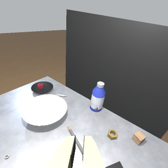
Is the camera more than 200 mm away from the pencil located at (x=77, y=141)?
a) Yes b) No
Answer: a) Yes
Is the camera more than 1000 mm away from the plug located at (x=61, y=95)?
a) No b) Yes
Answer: a) No
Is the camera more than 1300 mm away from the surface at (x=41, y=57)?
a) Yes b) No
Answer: a) Yes
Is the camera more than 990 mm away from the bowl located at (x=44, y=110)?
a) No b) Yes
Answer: a) No
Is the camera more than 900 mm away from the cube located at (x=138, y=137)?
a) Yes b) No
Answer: b) No
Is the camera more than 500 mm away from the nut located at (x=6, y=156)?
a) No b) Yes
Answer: a) No
